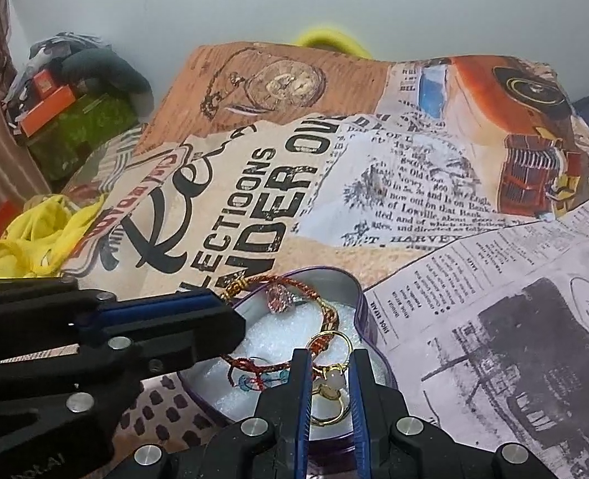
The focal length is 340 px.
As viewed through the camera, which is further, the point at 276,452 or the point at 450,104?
the point at 450,104

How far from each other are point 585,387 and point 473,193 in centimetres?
18.2

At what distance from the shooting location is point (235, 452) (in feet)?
0.214

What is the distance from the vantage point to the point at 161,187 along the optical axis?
1.069 feet

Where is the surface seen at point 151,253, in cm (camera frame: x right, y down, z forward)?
(-12.1, 1.0, 27.1)

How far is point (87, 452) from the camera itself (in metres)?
0.060

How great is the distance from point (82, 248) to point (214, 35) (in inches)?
52.75

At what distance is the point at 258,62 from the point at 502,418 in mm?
612

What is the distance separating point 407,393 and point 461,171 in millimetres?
209

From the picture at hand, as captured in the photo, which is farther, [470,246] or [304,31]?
[304,31]

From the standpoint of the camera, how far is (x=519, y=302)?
0.513 ft

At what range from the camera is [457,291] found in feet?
0.575

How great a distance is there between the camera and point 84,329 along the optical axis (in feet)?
0.334

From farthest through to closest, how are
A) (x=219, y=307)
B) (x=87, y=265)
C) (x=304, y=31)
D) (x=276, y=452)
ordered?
(x=304, y=31)
(x=87, y=265)
(x=219, y=307)
(x=276, y=452)

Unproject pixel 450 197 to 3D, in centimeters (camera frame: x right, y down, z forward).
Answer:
(12.3, -3.6, 25.3)

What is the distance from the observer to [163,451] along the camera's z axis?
0.064 meters

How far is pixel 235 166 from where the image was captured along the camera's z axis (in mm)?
316

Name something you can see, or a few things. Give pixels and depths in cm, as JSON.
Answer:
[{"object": "pale bead", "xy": [333, 382], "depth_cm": 13.5}, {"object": "heart-shaped purple tin", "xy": [335, 285], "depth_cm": 17.3}, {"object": "vintage car", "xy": [580, 382], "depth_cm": 11.1}, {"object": "pink stone", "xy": [279, 298], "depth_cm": 17.9}]
